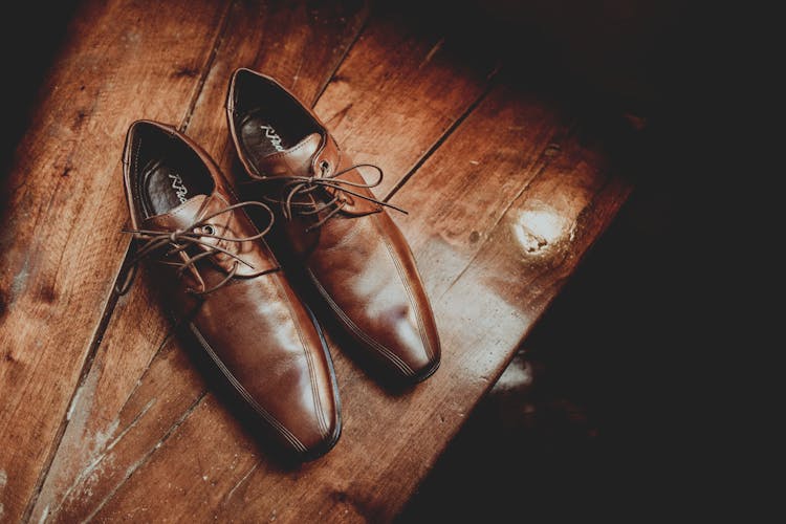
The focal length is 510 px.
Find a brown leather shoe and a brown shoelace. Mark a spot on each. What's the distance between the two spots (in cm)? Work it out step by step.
Brown leather shoe: at (231, 287), depth ≈ 39.5 cm
Brown shoelace: at (187, 242), depth ≈ 38.6 cm
Difference across the image ≈ 4.6 cm
Depth difference = 39.5 - 38.6 = 0.9 cm
Total distance = sqrt(difference across the image^2 + depth difference^2) = sqrt(4.6^2 + 0.9^2) = 4.7 cm
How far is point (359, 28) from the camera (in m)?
0.52
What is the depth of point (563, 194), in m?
0.48
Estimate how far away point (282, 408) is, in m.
0.37
